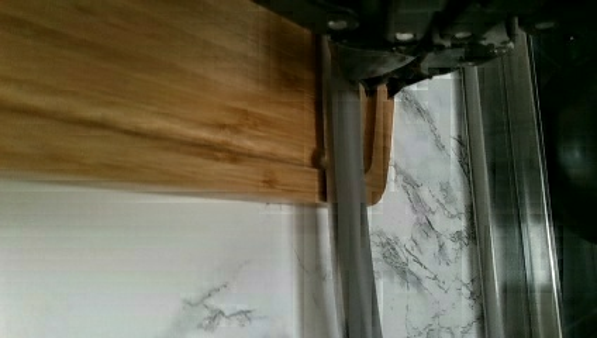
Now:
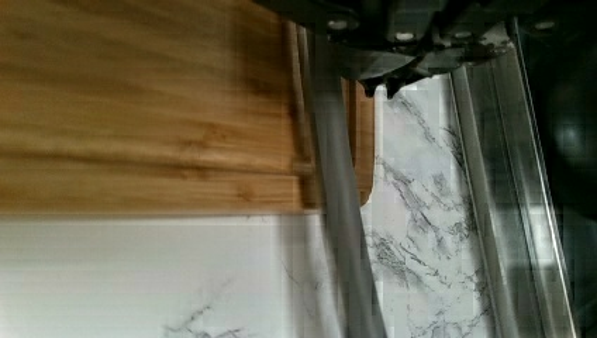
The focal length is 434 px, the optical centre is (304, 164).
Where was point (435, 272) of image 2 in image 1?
[435, 276]
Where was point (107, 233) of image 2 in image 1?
[139, 205]
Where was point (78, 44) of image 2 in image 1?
[130, 22]
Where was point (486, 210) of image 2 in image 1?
[486, 220]
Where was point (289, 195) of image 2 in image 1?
[310, 186]
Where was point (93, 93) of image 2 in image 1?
[141, 70]
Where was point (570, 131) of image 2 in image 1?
[576, 151]
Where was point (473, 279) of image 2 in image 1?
[469, 287]
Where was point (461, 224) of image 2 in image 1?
[461, 232]
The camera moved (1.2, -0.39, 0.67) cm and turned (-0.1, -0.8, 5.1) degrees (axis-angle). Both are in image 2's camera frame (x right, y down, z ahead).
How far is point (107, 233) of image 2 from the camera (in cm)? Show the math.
Same point in image 1: (139, 205)
Lens distortion: small
Corrected for the turn = (139, 205) rotated by (0.1, 0.8, -5.1) degrees = (150, 218)
Shift in x = 150 - 107 = 43 px
Pixels from centre = 150 - 304 = -154 px
Depth = (focal length × move right - pixels from centre × move ahead) / shift = (434 × 1.2 - (-154) × 0.67) / 43 = (520.8 - (-103.18)) / 43 = 623.98 / 43 = 14.5 cm
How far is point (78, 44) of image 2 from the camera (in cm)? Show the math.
Same point in image 1: (130, 22)
Lens distortion: small
Corrected for the turn = (130, 22) rotated by (0.1, 0.8, -5.1) degrees = (125, 38)
Shift in x = 125 - 78 = 47 px
Pixels from centre = 125 - 304 = -179 px
Depth = (focal length × move right - pixels from centre × move ahead) / shift = (434 × 1.2 - (-179) × 0.67) / 47 = (520.8 - (-119.93)) / 47 = 640.73 / 47 = 13.6 cm
